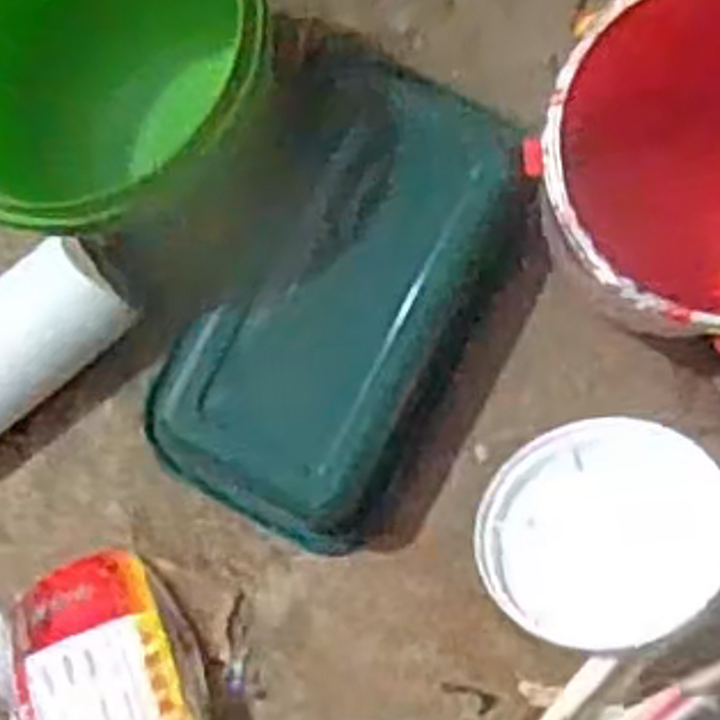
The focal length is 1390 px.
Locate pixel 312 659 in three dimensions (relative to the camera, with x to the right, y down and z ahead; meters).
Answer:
(-0.018, 0.117, 0.548)

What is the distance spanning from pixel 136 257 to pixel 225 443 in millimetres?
89

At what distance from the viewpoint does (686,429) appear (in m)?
0.54

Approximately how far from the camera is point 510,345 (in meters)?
0.55

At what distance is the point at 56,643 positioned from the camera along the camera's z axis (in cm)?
52.7

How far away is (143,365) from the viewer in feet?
1.83

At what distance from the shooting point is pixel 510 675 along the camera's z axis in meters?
0.54

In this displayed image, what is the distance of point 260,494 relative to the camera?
517 millimetres

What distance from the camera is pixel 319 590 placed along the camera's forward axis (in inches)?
21.65

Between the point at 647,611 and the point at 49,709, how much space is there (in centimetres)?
21.9

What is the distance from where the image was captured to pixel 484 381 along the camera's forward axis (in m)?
0.55

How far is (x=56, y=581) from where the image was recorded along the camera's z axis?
547 mm

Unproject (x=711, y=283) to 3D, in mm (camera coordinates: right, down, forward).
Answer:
(138, -30, 545)

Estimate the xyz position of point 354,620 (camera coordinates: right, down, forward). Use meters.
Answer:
(-0.002, 0.101, 0.548)
